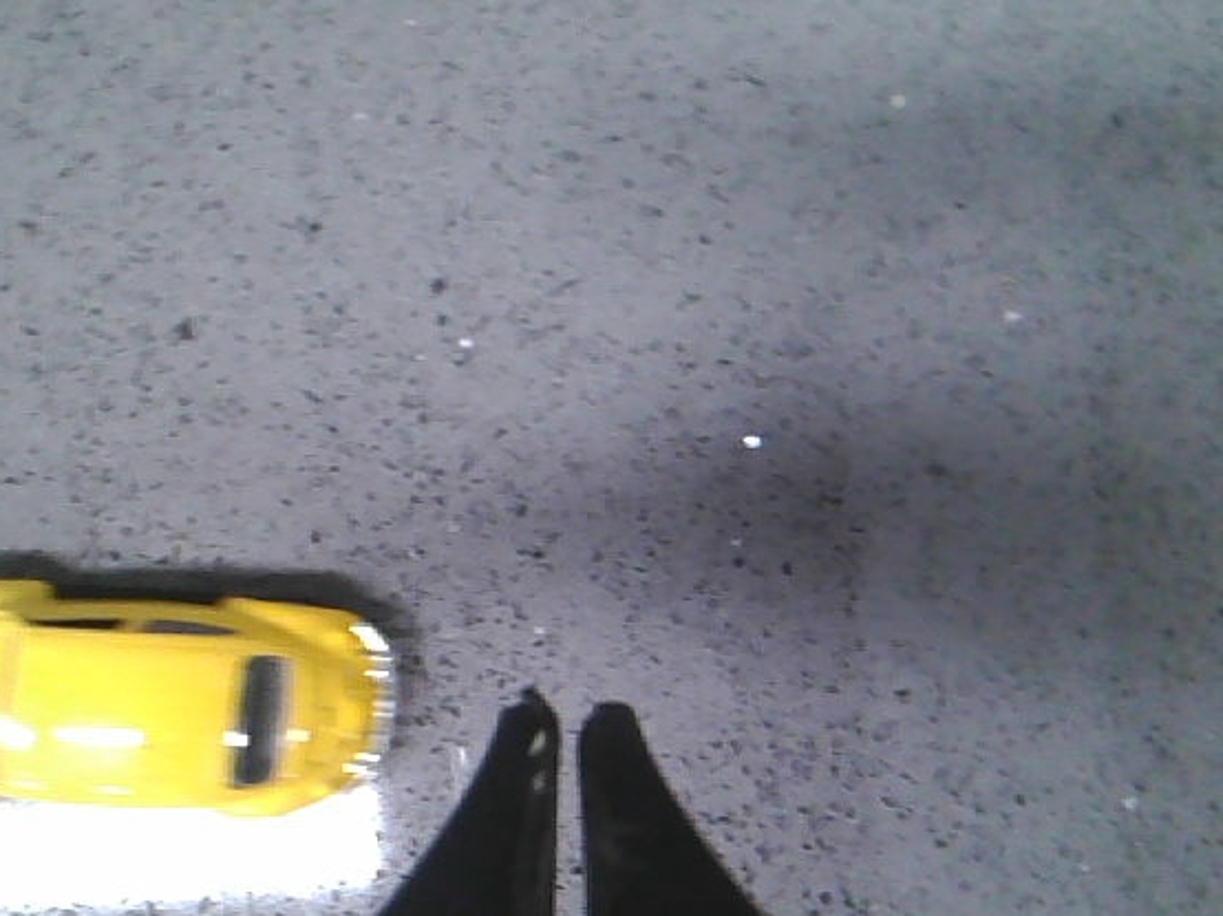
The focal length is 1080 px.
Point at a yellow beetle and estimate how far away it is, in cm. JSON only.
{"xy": [235, 705], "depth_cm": 21.1}
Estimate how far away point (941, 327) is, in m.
0.263
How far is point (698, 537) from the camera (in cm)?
25.7
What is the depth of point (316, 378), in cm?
25.5
